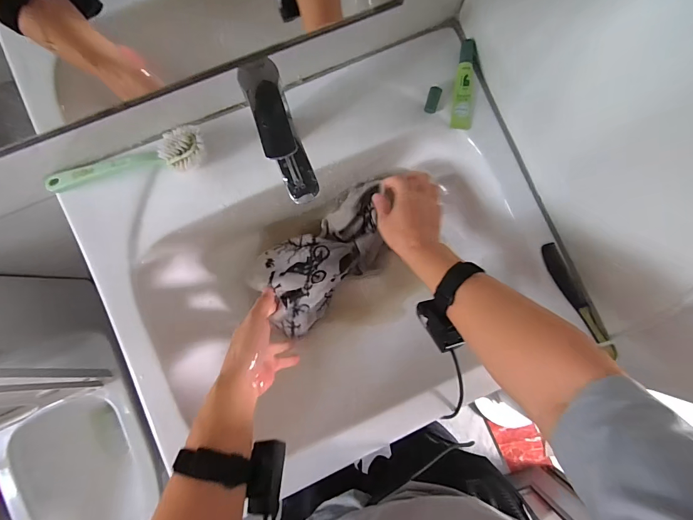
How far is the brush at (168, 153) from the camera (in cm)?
44.7
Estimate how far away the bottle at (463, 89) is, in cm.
49.6
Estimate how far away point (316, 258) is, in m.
0.529
